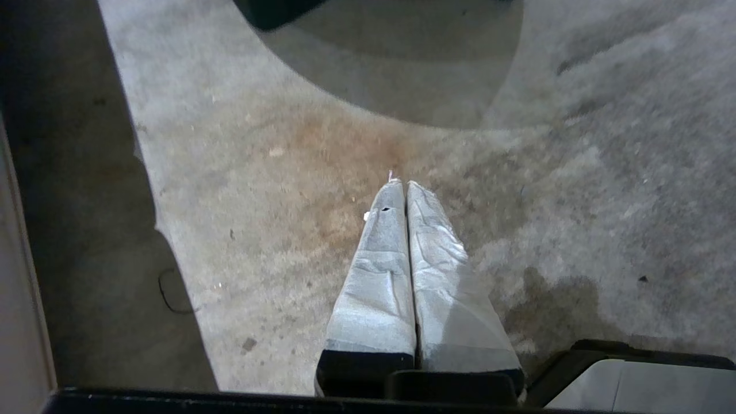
Less than 0.9 m between the lens and point (225, 266)? yes
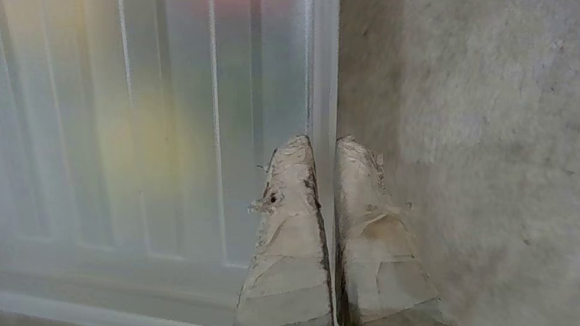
Less than 0.3 m between the lens and point (491, 207)? yes
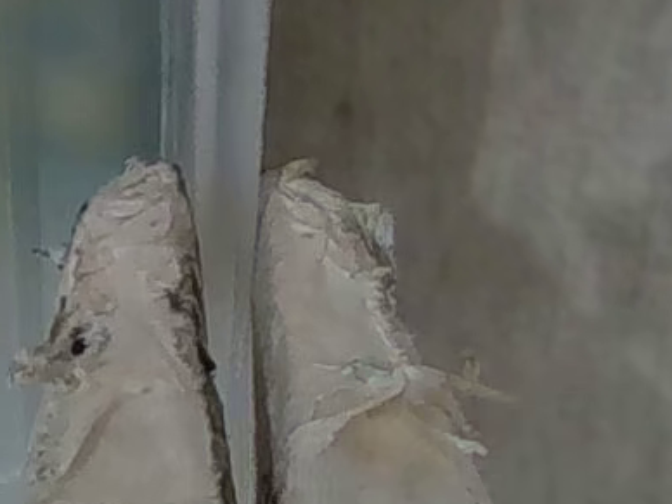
Less than 0.27 m between the lens and point (584, 411)? yes
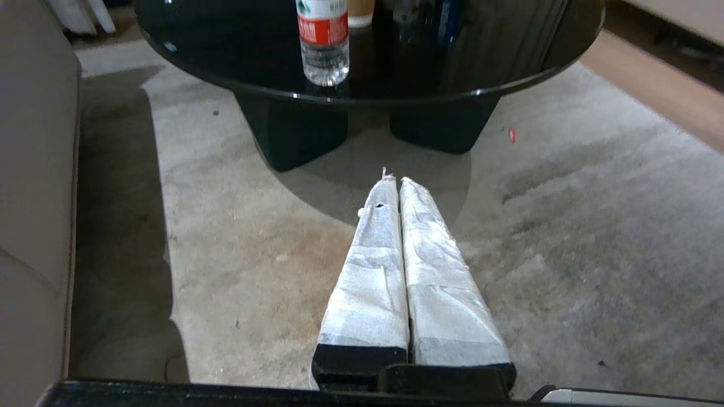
Less than 3 m between the lens and point (712, 88)? yes
